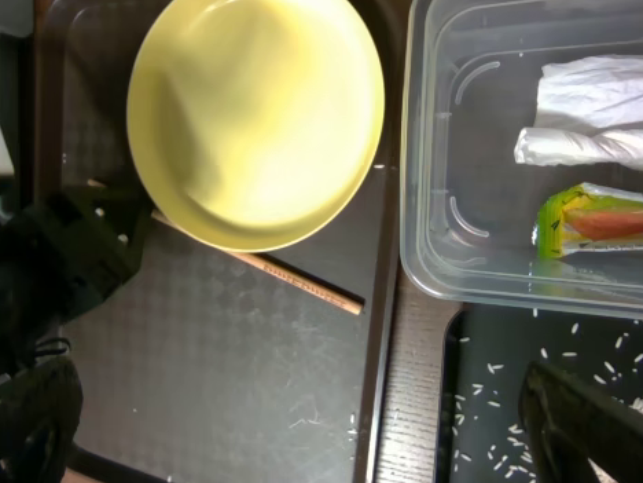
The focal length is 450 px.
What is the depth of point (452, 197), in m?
0.267
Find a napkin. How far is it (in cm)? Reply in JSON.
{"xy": [642, 113], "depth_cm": 22.0}
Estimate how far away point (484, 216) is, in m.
0.262
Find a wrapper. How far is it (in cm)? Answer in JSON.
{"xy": [642, 224], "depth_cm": 22.1}
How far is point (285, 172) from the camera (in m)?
0.304
